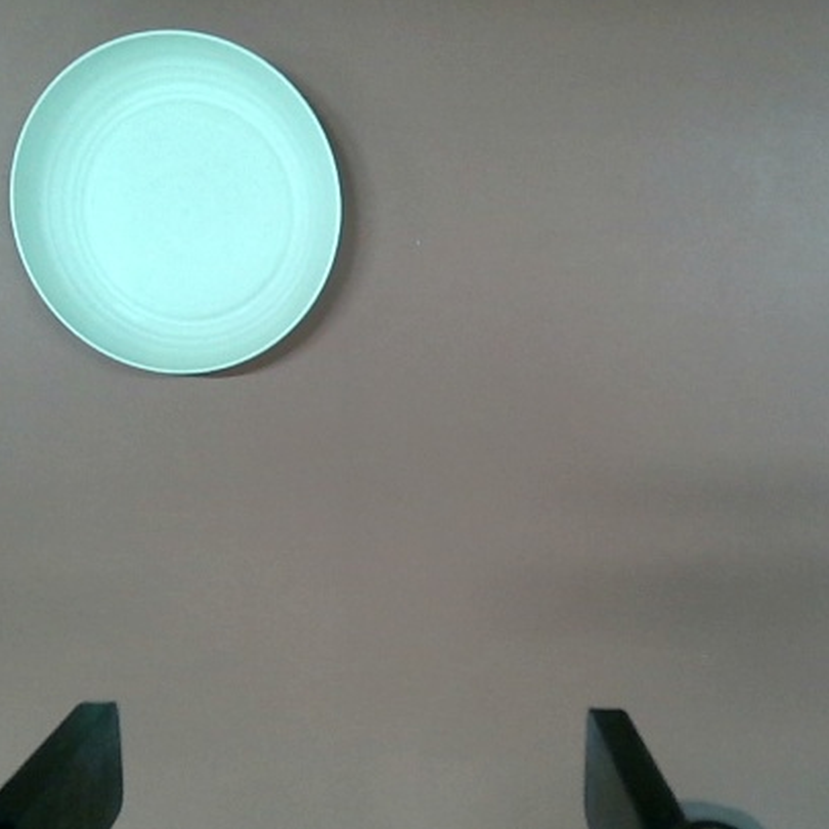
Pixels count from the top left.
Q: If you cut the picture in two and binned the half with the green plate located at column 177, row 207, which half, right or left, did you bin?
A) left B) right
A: A
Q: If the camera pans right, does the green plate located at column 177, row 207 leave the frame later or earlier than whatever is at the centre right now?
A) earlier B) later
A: A
